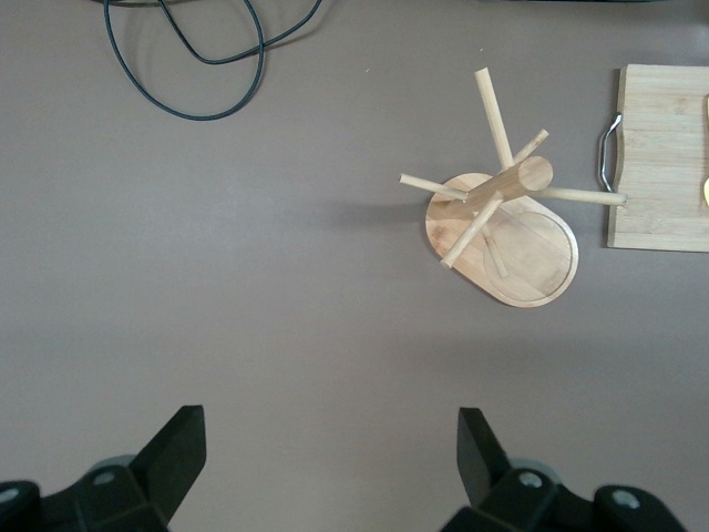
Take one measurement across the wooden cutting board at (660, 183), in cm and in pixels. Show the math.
Actual span ≈ 23.7 cm
Edges: (658, 248), (664, 67)
Span in pixels = sqrt((664 - 658)^2 + (248 - 67)^2) = 181 px
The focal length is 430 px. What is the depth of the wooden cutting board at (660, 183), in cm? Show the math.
Distance = focal length * actual span / span in pixels = 430 * 23.7 / 181 = 56.3 cm
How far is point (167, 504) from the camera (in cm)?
12.4
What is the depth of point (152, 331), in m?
0.608
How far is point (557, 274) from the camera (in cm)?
57.9
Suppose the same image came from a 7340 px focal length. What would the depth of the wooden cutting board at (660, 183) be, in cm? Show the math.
Distance = focal length * actual span / span in pixels = 7340 * 23.7 / 181 = 961.1 cm
